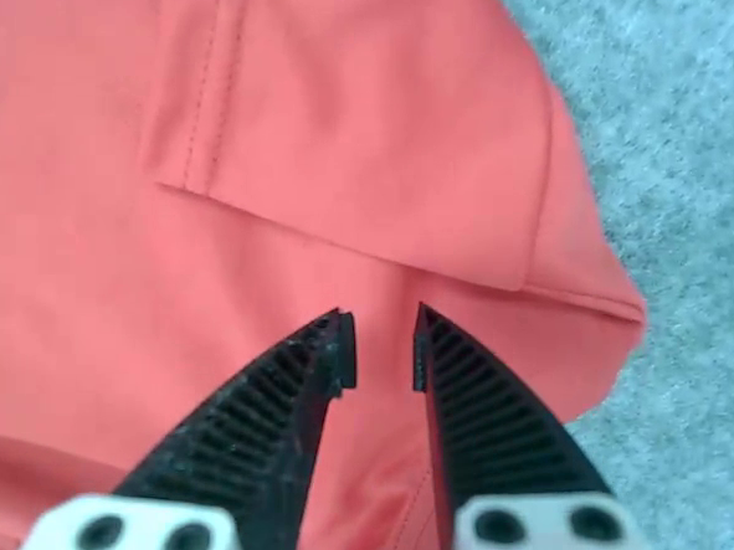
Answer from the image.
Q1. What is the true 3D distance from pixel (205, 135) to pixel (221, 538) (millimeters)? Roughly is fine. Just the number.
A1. 104

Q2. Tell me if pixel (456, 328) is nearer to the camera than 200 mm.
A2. yes

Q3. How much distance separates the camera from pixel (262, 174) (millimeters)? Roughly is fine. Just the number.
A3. 150

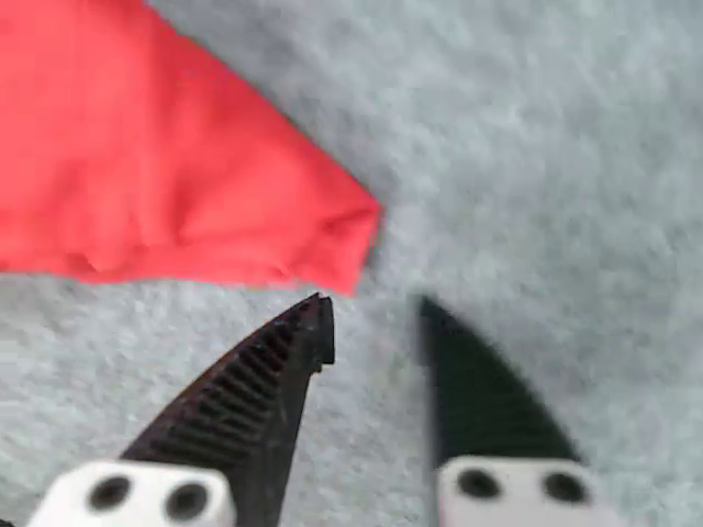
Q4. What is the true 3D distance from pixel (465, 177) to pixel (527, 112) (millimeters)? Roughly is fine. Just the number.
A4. 24

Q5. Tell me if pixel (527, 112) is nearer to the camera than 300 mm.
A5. yes

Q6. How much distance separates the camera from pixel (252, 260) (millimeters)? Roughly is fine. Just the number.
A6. 161

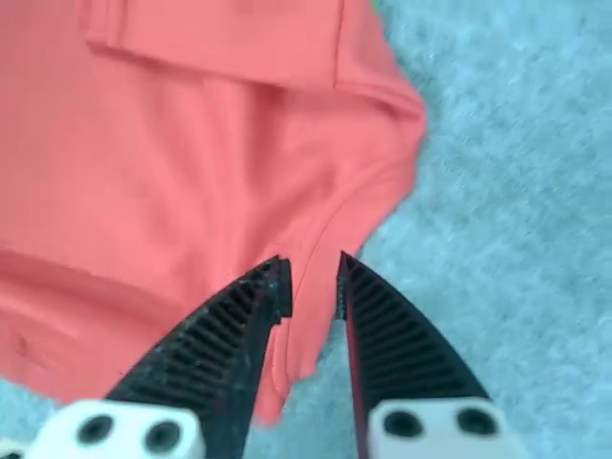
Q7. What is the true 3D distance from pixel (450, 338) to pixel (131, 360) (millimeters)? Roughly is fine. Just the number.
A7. 168

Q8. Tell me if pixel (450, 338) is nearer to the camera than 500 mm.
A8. yes

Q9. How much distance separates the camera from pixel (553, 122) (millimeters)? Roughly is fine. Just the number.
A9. 189

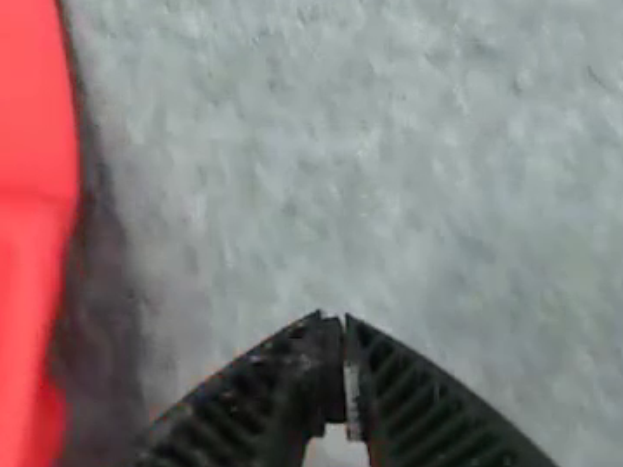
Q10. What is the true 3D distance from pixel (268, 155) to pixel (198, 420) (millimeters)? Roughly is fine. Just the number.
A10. 108

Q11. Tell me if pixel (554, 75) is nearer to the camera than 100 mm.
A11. no

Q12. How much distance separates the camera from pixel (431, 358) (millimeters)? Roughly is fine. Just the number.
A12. 203

